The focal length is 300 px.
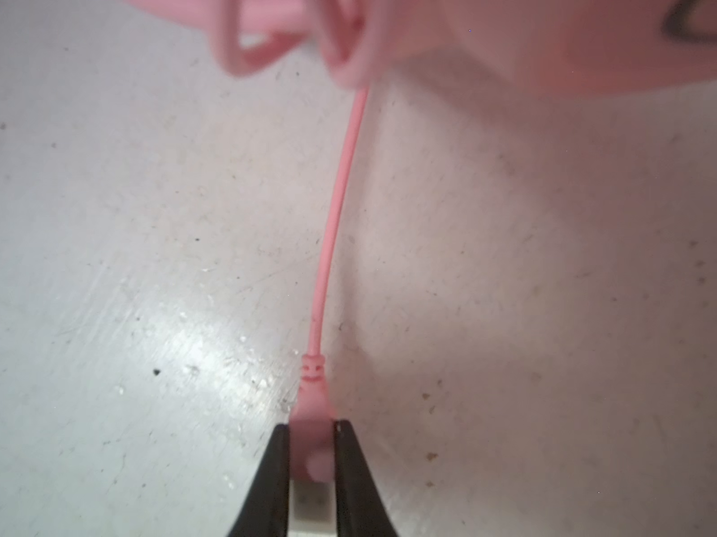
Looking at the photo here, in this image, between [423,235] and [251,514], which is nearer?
[251,514]

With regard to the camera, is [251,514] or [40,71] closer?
[251,514]

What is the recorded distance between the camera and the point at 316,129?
4.31 inches

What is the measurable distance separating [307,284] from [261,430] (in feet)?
0.182

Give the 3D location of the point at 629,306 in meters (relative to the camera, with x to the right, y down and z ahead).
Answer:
(0.089, 0.012, 0.117)

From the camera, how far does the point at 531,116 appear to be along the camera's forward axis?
0.375 feet

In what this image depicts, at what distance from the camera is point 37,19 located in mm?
104

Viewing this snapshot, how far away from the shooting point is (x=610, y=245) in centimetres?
11.6

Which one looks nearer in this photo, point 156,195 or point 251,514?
point 251,514

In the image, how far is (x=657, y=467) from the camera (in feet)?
0.386

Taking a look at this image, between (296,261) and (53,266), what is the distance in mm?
101

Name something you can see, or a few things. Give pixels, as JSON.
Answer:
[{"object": "cord", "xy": [337, 199]}]

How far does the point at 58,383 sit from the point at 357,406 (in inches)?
4.81

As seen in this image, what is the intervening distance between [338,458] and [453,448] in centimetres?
5.5

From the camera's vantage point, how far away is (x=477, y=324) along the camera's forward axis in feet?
0.375

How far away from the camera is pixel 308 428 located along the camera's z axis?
9.1cm

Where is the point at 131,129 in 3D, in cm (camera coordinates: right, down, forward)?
(-9.0, -5.2, 10.6)

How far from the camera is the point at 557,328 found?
116 mm
